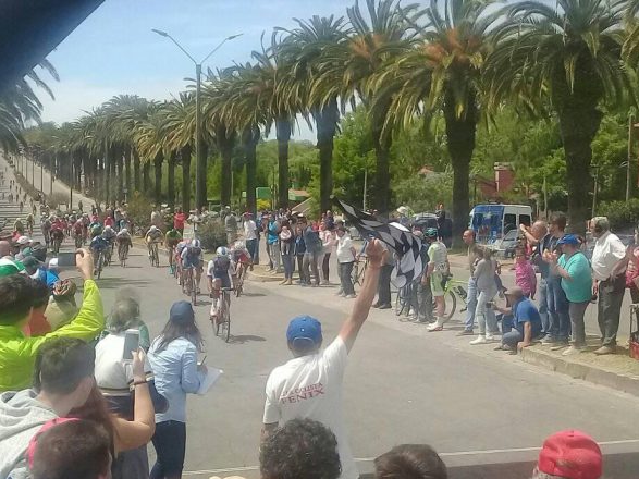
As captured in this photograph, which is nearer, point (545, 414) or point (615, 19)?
point (545, 414)

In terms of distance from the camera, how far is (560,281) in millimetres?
11761

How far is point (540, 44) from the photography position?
20200mm

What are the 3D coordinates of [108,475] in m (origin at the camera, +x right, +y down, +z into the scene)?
(-0.64, 0.71, 2.87)

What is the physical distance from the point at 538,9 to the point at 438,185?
30170 mm

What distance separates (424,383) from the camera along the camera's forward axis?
35.7ft

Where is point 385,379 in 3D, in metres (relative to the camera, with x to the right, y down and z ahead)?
(0.79, 1.65, 11.21)

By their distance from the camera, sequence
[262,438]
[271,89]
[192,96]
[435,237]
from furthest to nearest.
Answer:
[192,96] > [271,89] > [435,237] > [262,438]

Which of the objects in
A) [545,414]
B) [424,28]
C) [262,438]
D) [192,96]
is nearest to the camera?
[262,438]

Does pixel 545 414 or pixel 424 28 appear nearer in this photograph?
pixel 545 414

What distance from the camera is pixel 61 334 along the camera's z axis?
456cm

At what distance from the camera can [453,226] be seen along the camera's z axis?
110 feet

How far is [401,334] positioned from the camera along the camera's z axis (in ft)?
48.1

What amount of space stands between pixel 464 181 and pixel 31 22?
85.9 feet

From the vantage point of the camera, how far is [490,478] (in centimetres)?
715

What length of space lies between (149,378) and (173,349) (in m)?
0.69

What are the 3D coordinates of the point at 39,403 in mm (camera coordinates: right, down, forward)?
(-990, 580, 3378)

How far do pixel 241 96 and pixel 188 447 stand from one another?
95.7 ft

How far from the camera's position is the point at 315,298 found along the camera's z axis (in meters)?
19.6

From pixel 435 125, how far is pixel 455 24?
1057 cm

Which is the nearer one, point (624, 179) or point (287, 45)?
point (287, 45)

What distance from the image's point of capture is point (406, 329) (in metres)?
15.1

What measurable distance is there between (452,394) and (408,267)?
5095 mm
